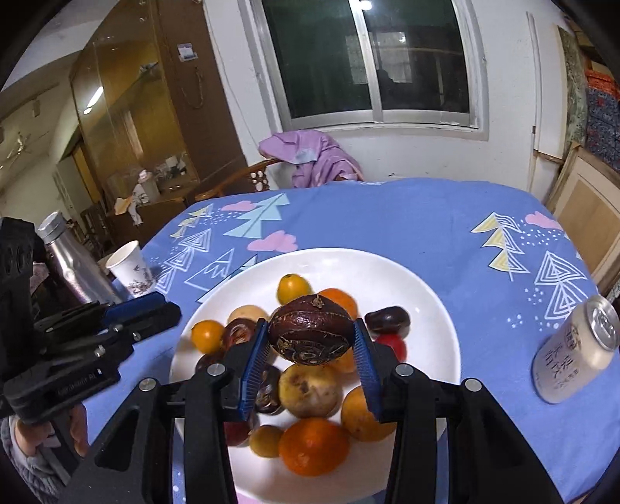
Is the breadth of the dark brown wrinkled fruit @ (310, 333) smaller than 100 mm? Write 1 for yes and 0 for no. 1
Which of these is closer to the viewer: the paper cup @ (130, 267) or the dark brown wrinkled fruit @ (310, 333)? The dark brown wrinkled fruit is the nearer one.
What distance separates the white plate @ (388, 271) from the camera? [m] Around 0.237 m.
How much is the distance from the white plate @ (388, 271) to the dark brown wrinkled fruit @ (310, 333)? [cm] Approximately 15.8 cm.
